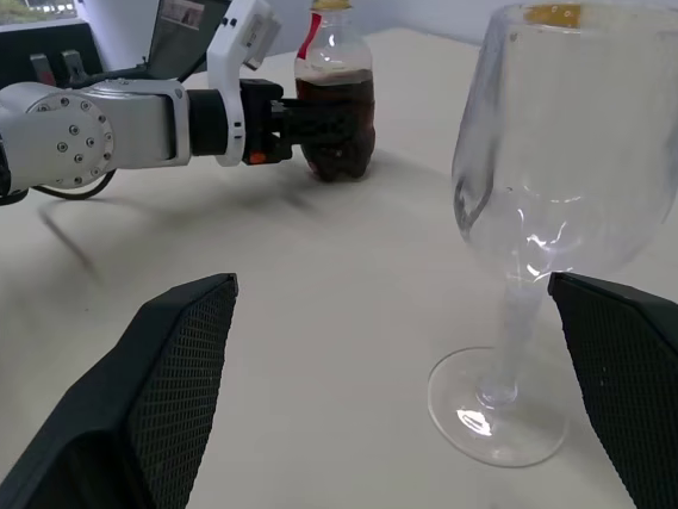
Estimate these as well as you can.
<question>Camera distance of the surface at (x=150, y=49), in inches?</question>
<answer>Close to 38.3in.</answer>
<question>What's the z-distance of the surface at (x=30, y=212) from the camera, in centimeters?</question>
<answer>It's 39.5cm away.</answer>
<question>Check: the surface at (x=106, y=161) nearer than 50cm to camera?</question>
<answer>Yes</answer>
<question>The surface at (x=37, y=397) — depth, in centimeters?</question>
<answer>I'd say 25.1cm.</answer>
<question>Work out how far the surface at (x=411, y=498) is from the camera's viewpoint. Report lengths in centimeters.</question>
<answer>Roughly 19.9cm from the viewpoint.</answer>
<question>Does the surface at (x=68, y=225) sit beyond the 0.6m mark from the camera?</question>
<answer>No</answer>
